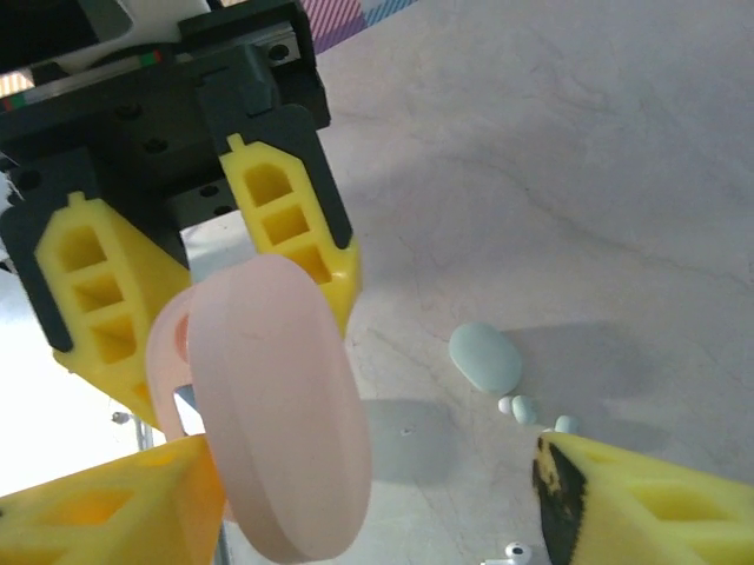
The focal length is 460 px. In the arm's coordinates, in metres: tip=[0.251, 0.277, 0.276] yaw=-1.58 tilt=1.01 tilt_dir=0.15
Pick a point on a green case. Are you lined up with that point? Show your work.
Green case: pixel (484, 357)
Going straight down, the gripper lands at: (474, 524)
Gap right in the image ≈ 0.022 m
Gap up in the image ≈ 0.108 m
Image right, in the arm's axes = (cos(yaw), sin(yaw)) = (cos(-1.58), sin(-1.58)) = (-0.009, -1.000)
Image up, in the arm's axes = (-sin(yaw), cos(yaw)) = (1.000, -0.009)
Move = gap right × image right + gap up × image up = 0.022 × (-0.009, -1.000) + 0.108 × (1.000, -0.009) = (0.108, -0.023) m
New position = tip + move = (0.251, 0.277) + (0.108, -0.023) = (0.359, 0.254) m
Length of the move = √(0.108² + (-0.023)²) = 0.110 m
Lined up (within 0.02 m)? 0.110 ≥ 0.02, so no
